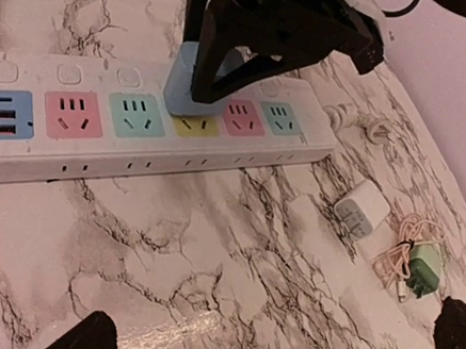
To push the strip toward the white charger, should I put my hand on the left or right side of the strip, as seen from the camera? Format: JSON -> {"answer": "left"}
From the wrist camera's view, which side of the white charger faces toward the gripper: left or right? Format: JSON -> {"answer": "left"}
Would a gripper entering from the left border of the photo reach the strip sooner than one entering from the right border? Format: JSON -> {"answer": "yes"}
